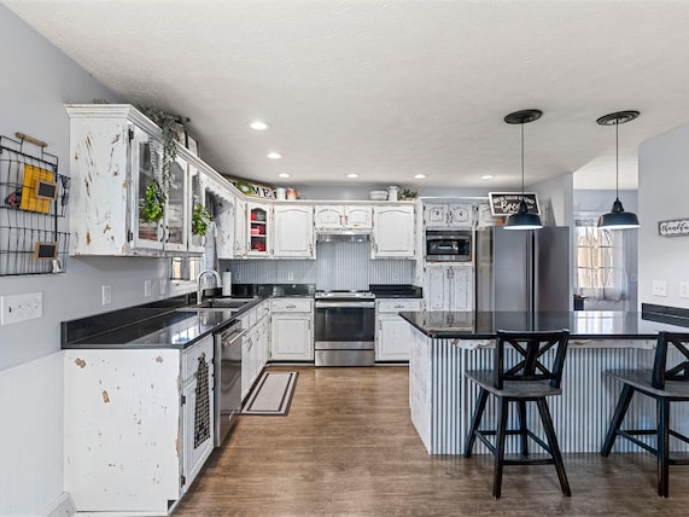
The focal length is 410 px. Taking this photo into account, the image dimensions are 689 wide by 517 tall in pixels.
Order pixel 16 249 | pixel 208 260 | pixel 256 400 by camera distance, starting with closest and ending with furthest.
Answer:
pixel 16 249
pixel 256 400
pixel 208 260

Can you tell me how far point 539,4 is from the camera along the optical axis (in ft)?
5.49

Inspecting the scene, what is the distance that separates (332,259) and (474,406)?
322 centimetres

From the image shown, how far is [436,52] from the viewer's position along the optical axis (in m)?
2.05

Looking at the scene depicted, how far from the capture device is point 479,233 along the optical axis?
5.20 m

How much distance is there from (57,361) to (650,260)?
4429 mm

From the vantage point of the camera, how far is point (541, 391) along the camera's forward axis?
2.30m

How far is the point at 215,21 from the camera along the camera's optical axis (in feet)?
5.80

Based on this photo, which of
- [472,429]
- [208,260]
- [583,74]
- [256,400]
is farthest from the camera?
[208,260]

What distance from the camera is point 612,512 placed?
7.13ft

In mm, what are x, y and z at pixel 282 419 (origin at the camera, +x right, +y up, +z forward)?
(-513, -1336, 3354)

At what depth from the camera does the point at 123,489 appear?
205cm

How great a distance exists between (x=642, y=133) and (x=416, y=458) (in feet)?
10.3

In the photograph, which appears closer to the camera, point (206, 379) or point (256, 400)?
point (206, 379)

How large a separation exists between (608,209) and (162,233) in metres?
6.25

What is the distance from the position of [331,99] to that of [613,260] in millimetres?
5543

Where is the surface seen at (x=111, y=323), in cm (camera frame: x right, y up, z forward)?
(-143, -39, 245)

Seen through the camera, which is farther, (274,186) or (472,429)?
(274,186)

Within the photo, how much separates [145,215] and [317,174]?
2.85 metres

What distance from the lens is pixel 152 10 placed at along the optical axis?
5.55 feet

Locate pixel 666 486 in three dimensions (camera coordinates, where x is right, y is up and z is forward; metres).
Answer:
(1.81, -1.28, 2.32)

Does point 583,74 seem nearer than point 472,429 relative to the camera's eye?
Yes

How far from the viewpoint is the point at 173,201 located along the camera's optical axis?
271cm
